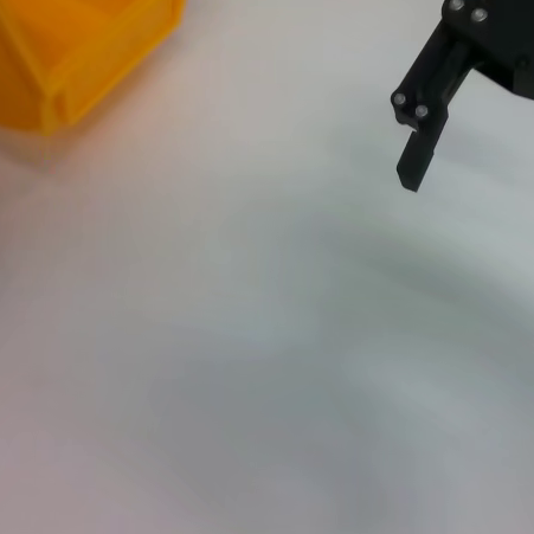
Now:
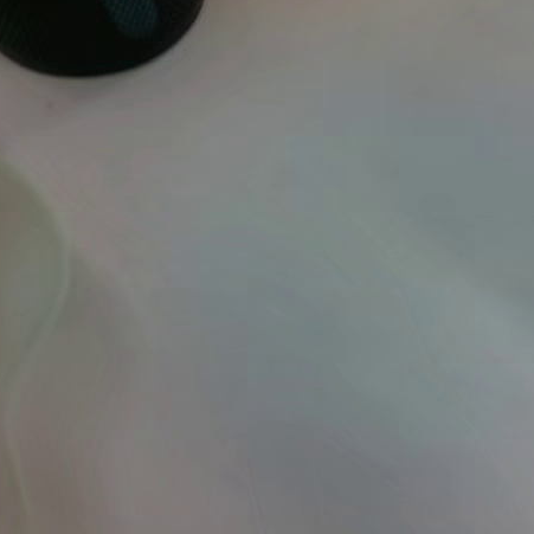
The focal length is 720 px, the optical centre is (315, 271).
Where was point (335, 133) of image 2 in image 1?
[77, 343]
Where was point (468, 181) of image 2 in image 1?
[178, 368]
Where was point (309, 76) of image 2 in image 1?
[56, 304]
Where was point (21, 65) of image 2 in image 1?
out of view
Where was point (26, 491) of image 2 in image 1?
out of view
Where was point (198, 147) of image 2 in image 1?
out of view
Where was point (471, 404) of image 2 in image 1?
[185, 530]
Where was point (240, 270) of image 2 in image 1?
[2, 453]
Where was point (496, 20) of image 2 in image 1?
[193, 257]
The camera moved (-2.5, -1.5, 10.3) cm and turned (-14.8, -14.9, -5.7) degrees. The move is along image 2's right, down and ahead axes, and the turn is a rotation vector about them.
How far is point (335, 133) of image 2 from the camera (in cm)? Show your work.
In image 1: (77, 343)
Lens distortion: small
Corrected for the turn = (77, 343) rotated by (14.8, 14.9, 5.7) degrees = (275, 142)
Disparity in x = 275 - 335 = -60 px
Pixels from centre = 275 - 315 = -40 px
Depth = (focal length * move right - pixels from centre * move ahead) / disparity = (720 * (-2.5) - (-40) * 10.3) / (-60) = (-1800 - (-412)) / (-60) = -1388 / (-60) = 23.1 cm
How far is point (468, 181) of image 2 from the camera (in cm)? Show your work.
In image 1: (178, 368)
Lens distortion: small
Corrected for the turn = (178, 368) rotated by (14.8, 14.9, 5.7) degrees = (368, 176)
Disparity in x = 368 - 468 = -100 px
Pixels from centre = 368 - 315 = 53 px
Depth = (focal length * move right - pixels from centre * move ahead) / disparity = (720 * (-2.5) - 53 * 10.3) / (-100) = (-1800 - 545.9) / (-100) = -2345.9 / (-100) = 23.5 cm
